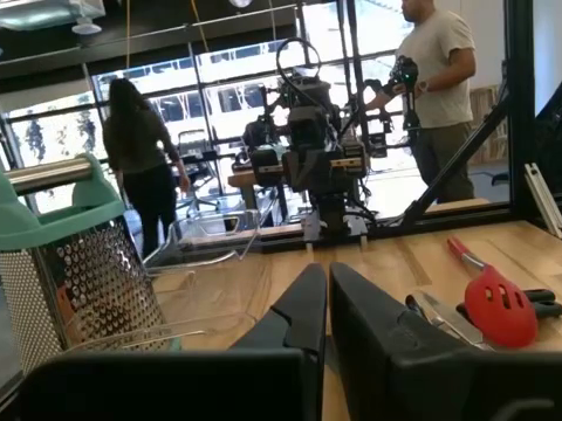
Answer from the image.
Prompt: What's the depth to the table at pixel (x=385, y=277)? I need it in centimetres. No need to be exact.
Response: About 58 centimetres from the camera.

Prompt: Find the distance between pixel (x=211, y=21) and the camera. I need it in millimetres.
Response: 4161 millimetres or so.

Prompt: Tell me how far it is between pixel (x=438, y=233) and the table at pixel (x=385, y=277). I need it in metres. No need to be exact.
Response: It's about 0.20 metres.

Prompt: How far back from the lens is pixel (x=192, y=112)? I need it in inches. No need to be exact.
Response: It's roughly 170 inches from the lens.

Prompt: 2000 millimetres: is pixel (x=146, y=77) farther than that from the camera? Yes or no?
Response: yes

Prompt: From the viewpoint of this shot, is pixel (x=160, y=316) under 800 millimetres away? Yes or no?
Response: yes

